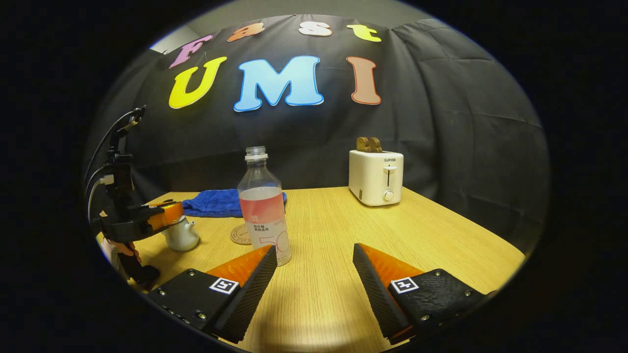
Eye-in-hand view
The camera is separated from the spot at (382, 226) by 29.2 cm.
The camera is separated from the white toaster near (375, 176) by 35.7 cm.
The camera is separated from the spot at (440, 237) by 20.9 cm.
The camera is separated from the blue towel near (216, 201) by 38.2 cm.
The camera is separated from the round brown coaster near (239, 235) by 27.1 cm.
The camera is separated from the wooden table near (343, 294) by 13.8 cm.
